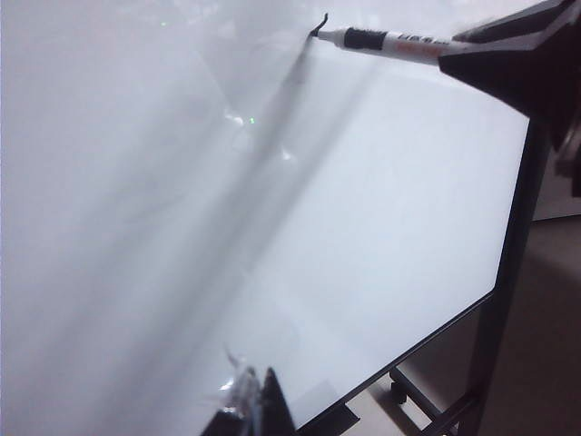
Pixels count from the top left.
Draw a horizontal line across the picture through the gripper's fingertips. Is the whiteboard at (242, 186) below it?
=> no
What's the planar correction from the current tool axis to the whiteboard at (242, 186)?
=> left by 35 mm, down by 52 mm
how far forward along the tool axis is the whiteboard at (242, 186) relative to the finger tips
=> roughly 222 mm
